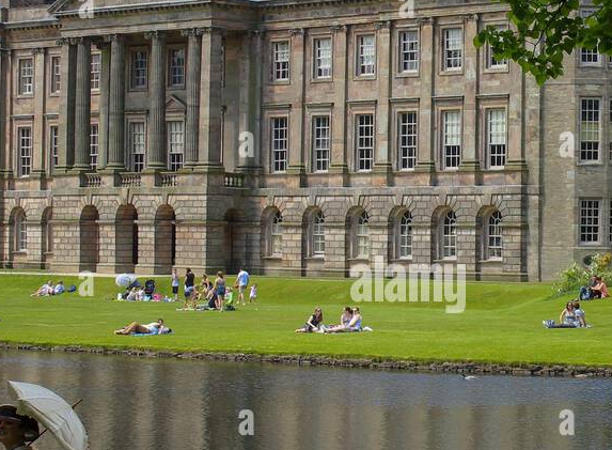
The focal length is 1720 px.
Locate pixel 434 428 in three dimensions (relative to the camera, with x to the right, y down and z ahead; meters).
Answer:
(2.50, 3.96, 33.41)

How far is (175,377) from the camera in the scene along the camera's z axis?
4430 centimetres

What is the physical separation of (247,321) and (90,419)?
27.9 m

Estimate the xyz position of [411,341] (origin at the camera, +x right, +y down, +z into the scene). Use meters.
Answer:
(3.20, 3.53, 52.10)

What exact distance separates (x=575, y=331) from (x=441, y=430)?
70.3ft

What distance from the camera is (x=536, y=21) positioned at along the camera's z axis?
58.6ft

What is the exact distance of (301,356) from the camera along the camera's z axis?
4911 centimetres

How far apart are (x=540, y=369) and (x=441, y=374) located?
8.69 ft

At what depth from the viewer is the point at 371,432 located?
32.8m

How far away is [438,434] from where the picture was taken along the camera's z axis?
106ft

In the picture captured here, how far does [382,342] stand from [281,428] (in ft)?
61.1

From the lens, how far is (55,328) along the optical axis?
194ft

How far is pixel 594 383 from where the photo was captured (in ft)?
138

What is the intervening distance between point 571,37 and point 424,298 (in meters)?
61.2

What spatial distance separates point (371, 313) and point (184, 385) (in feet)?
85.3

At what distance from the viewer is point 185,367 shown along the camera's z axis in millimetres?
47690

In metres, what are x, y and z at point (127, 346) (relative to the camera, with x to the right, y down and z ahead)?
(-5.43, 3.71, 52.69)

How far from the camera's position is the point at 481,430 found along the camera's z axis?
109 ft
